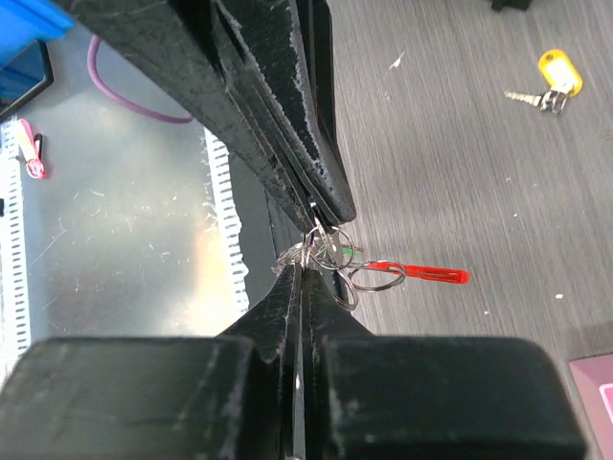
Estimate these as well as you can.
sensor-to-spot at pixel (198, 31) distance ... 84mm
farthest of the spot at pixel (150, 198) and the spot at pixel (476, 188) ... the spot at pixel (150, 198)
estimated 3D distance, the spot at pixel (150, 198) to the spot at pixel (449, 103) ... 374mm
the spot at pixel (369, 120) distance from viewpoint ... 401mm
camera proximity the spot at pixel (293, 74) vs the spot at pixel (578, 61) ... the spot at pixel (293, 74)
